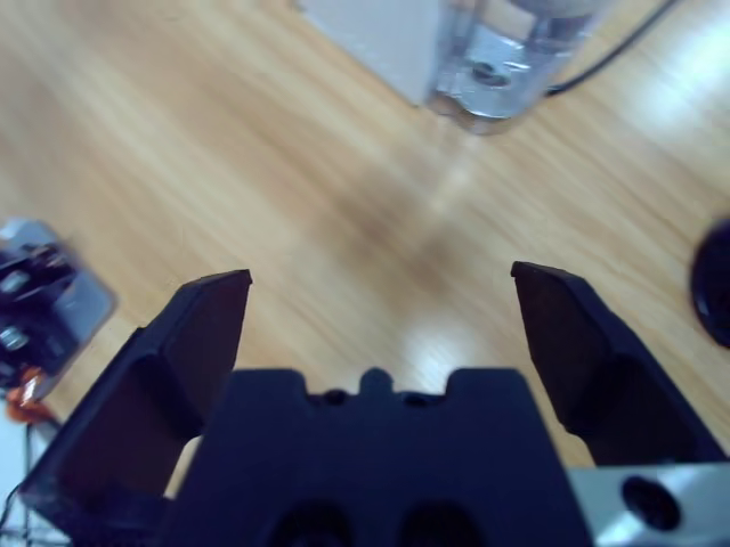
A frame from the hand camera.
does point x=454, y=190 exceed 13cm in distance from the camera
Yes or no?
yes
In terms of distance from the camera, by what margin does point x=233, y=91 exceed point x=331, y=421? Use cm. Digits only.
22.3
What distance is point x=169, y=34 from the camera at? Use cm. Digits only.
28.0
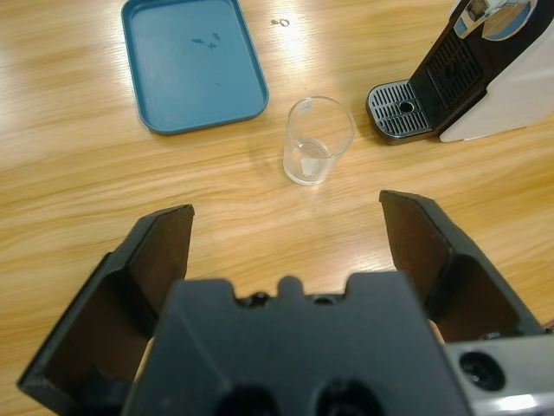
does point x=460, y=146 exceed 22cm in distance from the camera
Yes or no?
yes
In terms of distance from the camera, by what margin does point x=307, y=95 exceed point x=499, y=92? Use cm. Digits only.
10.3
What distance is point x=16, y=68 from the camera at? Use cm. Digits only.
33.8
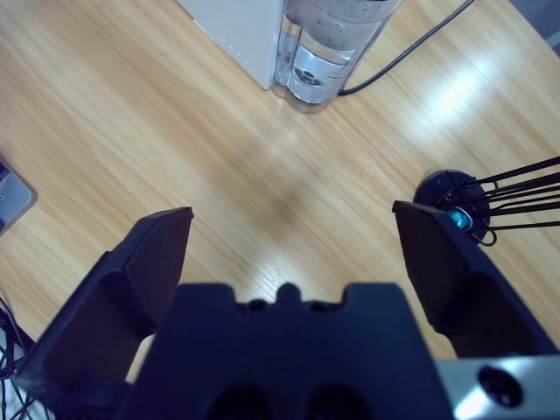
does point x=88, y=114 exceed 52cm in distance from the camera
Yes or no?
no
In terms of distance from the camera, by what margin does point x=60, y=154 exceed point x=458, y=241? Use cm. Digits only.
20.5
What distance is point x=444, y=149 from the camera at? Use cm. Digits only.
35.7
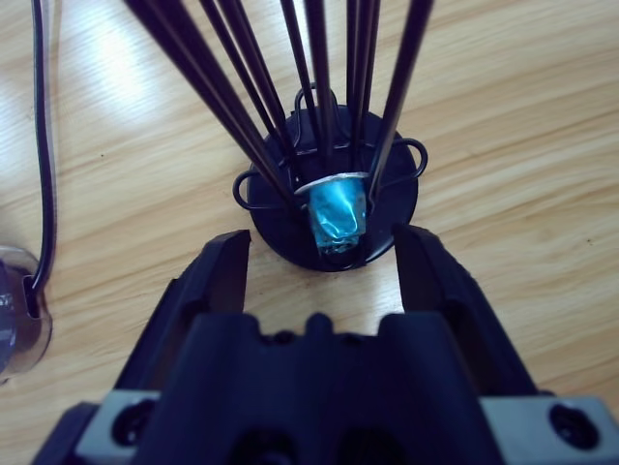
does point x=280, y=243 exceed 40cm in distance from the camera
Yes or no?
no
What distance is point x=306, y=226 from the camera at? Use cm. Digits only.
18.2
